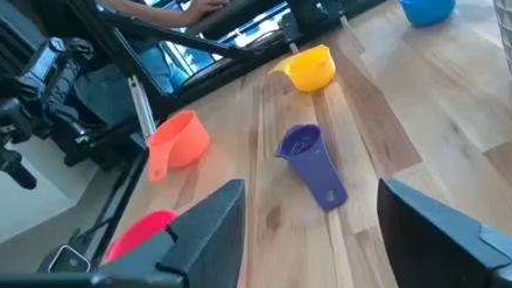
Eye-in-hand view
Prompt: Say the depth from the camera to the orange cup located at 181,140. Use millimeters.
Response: About 557 mm

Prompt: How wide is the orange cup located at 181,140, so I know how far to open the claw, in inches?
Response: About 3.7 in

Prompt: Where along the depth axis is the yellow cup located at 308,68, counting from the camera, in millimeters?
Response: About 583 mm

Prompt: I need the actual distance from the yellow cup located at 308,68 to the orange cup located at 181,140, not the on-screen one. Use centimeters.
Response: About 22.1 cm

